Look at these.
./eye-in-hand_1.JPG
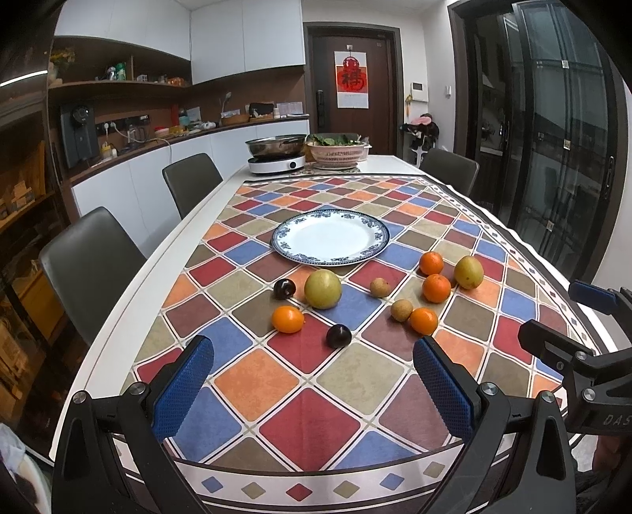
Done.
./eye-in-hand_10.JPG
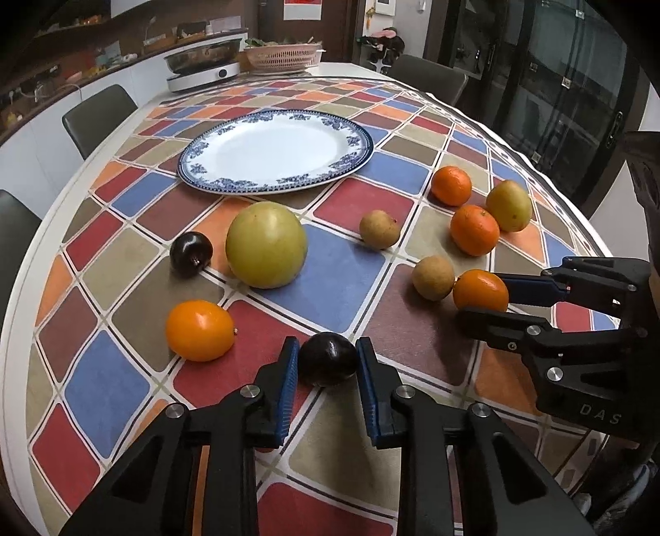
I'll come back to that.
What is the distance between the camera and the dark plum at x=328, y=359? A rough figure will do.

Approximately 10 cm.

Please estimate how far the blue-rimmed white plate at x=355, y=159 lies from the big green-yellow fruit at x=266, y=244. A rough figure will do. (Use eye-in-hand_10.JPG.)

Around 15 cm.

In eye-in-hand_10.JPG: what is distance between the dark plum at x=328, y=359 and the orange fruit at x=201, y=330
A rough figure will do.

That's roughly 6 cm.

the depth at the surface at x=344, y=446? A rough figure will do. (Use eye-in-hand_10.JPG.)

About 10 cm.

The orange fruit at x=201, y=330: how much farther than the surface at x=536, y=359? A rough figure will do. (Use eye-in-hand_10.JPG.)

The orange fruit at x=201, y=330 is 4 cm farther back.

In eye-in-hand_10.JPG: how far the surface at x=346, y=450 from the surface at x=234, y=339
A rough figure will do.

Looks like 8 cm.

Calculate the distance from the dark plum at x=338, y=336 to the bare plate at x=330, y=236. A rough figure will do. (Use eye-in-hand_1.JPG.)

It's about 25 cm.

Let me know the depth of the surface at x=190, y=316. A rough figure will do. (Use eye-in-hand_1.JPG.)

The camera is 31 cm from the surface at x=190, y=316.

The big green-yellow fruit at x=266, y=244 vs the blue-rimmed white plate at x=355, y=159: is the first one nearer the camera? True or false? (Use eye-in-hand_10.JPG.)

true

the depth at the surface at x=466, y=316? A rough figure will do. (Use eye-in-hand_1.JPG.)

About 28 cm from the camera.

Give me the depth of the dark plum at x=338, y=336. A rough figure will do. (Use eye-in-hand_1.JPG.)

About 25 cm.

